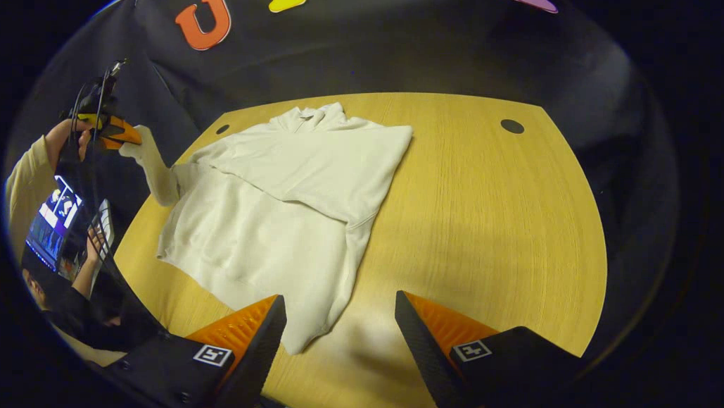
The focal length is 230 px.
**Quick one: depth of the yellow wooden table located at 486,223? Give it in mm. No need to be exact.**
274 millimeters.

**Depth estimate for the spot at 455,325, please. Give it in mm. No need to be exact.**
97 millimeters.

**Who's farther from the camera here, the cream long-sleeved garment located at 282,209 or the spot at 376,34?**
The spot at 376,34.

